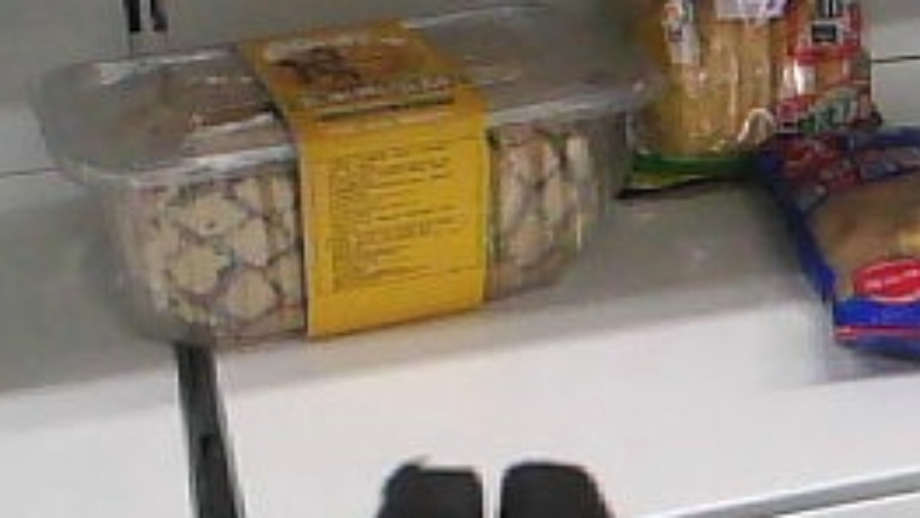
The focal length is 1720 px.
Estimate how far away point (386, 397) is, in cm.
62.2
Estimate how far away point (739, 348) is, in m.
0.649
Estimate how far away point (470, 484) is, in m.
0.112
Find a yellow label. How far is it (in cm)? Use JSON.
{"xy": [390, 124], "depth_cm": 63.9}
